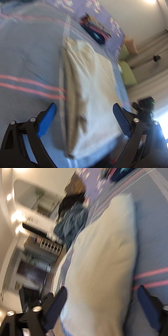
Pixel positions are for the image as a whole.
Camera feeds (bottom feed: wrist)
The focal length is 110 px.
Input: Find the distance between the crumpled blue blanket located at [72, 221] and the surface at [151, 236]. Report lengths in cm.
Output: Approximately 94.9 cm
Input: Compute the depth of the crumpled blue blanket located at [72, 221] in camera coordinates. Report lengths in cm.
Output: Approximately 101.1 cm
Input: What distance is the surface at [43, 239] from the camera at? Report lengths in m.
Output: Approximately 4.155 m
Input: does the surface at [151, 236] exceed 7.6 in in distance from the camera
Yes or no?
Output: No
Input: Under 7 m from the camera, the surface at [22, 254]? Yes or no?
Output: Yes
